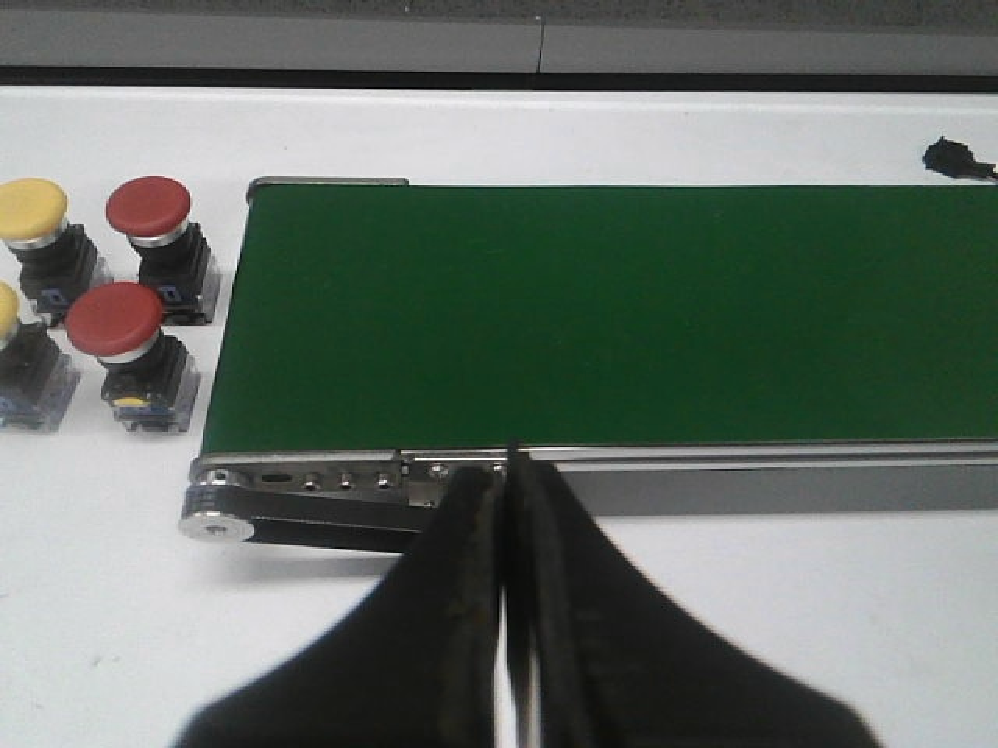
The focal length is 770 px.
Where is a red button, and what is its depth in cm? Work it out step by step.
Position in the image: (147, 206)
Edge pixels: (106, 207), (189, 207)
Size in pixels = 189 - 106 = 83 px
Physical size ≈ 3.8 cm
Distance = focal length * physical size / size in pixels = 770 * 3.8 / 83 = 35.3 cm
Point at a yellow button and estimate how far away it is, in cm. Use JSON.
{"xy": [33, 203], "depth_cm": 36.9}
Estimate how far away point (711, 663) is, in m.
0.062
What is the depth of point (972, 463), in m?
0.329
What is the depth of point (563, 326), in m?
0.347
